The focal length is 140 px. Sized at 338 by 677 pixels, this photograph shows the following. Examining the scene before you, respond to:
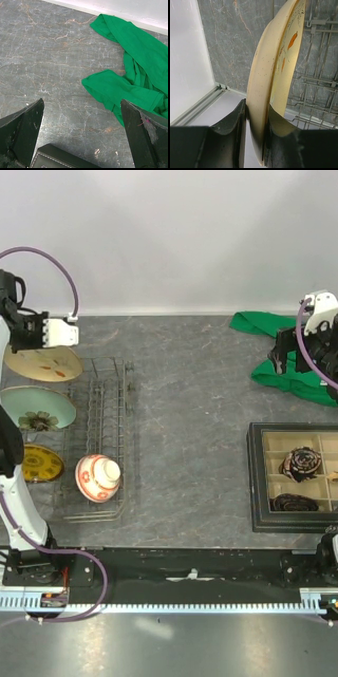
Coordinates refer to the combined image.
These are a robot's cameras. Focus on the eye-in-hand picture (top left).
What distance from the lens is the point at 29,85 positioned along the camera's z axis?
0.394m

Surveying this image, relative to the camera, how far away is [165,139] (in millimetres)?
69

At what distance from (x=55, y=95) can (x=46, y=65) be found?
0.099 m

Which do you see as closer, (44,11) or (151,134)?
(151,134)

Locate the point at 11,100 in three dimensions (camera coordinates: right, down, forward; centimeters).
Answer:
(-20.5, 4.8, 38.3)

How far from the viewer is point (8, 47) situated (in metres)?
0.435

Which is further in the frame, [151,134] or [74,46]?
[74,46]

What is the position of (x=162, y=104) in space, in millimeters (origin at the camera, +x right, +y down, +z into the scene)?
(194, 50, 337)

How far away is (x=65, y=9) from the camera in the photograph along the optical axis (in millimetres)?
470

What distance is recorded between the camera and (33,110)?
0.389 feet

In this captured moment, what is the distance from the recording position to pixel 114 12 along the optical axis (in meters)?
0.453

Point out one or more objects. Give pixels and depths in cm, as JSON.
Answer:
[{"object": "green cloth", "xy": [140, 70], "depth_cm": 36.8}]

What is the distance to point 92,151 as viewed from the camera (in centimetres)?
33.8

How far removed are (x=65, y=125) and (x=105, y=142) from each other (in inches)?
4.32

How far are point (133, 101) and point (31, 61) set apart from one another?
0.311m

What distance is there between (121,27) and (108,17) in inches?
2.06

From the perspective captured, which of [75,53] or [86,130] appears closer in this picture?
[86,130]

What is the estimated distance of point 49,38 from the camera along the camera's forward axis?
43.8 cm
